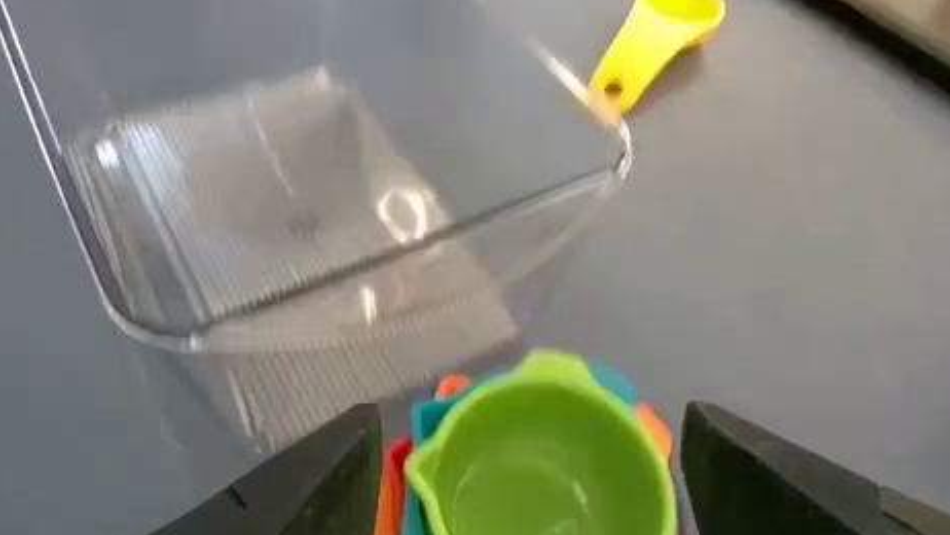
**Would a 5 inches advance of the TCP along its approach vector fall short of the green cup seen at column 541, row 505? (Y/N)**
N

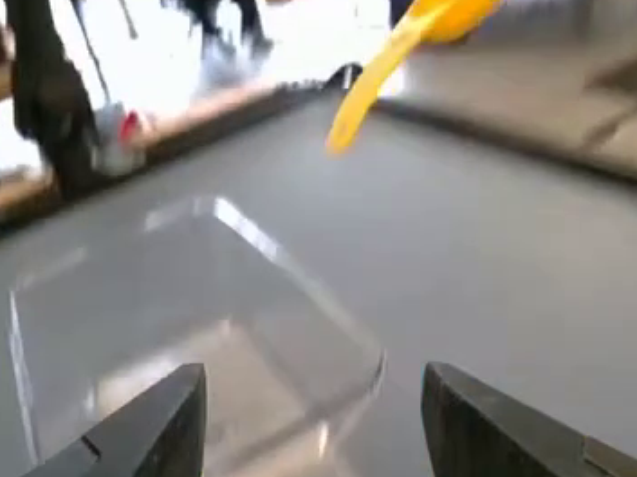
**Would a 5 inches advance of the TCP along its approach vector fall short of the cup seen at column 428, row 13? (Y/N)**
Y

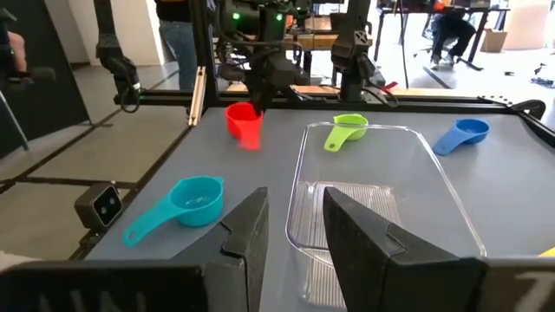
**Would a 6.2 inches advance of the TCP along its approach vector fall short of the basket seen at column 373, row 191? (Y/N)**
Y

